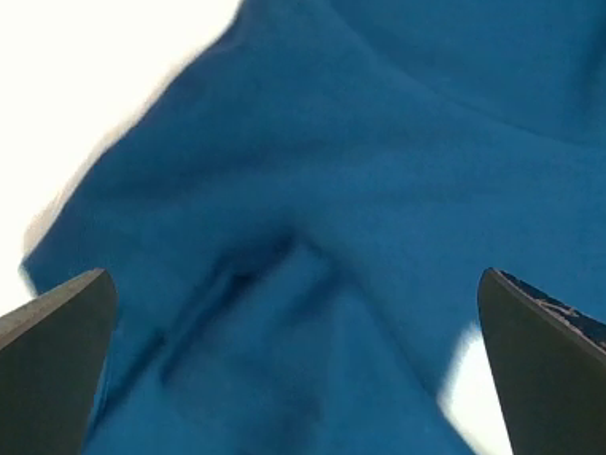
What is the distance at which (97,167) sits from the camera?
23.7 cm

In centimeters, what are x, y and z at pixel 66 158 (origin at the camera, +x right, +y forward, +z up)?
(-9.1, 23.8, 2.7)

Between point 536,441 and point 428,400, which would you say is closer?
point 536,441

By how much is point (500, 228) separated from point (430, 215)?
3.8 cm

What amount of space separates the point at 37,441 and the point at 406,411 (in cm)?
20.5

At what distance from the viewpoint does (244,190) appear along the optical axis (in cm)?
25.6

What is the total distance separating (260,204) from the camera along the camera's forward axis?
0.847ft

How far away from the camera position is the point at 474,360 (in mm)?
298

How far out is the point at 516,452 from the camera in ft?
0.419

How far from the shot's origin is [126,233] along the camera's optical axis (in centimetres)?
24.4

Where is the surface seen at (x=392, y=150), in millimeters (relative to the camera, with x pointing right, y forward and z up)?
(39, 273, 34)

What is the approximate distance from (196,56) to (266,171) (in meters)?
0.053

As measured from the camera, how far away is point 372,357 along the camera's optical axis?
28.0 cm

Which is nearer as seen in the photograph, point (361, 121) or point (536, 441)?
point (536, 441)

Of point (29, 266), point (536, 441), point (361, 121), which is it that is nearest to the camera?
point (536, 441)

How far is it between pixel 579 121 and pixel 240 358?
0.647 ft

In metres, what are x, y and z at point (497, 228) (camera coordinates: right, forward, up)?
(0.091, 0.294, 0.000)

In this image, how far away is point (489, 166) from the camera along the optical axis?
28.9cm

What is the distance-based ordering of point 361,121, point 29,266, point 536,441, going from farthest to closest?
point 361,121, point 29,266, point 536,441

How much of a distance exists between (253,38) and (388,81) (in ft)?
0.203

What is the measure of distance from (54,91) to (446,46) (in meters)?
0.166

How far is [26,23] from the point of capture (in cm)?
22.9

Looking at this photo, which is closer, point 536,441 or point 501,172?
point 536,441
